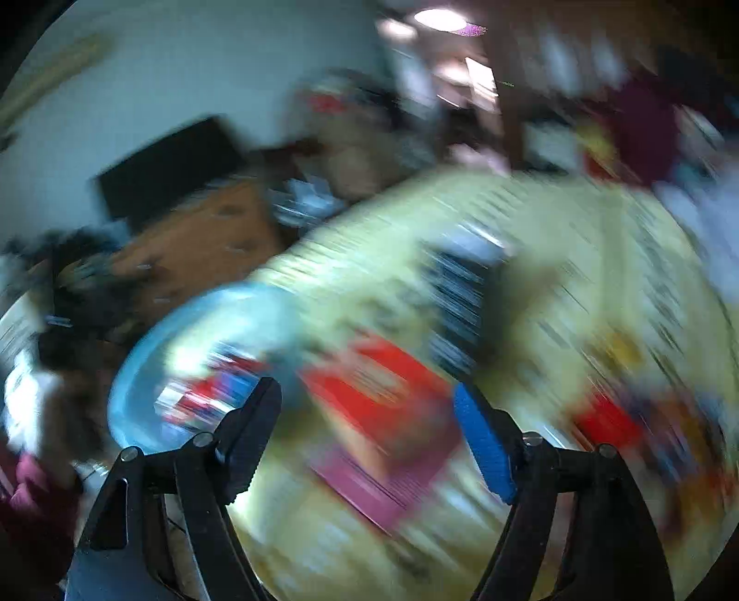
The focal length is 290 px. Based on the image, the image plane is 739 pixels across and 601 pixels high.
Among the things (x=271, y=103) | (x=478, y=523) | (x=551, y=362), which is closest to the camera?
(x=478, y=523)

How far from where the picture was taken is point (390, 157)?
169.8 cm

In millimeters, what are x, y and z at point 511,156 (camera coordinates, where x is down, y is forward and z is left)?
(-1061, 1606, -1011)

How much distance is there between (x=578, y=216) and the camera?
619 mm

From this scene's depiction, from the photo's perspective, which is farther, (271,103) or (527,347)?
(271,103)

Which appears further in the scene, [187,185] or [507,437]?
[187,185]

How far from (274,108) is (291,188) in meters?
0.610

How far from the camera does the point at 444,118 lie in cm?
265.2

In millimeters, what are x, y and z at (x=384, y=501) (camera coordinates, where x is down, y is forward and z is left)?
(202, 245, -16)

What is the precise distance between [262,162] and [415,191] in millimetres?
1017

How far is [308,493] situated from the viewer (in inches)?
10.41

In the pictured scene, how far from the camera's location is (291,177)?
5.314 ft

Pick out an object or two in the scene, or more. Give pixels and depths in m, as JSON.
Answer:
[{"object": "red flat package", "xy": [383, 393], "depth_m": 0.201}]

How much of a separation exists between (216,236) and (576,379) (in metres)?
1.341

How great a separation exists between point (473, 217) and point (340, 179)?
1200mm

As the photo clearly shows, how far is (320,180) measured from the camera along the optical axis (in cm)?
160.3

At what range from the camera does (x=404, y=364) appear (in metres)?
0.219

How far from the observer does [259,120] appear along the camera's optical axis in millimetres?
1415
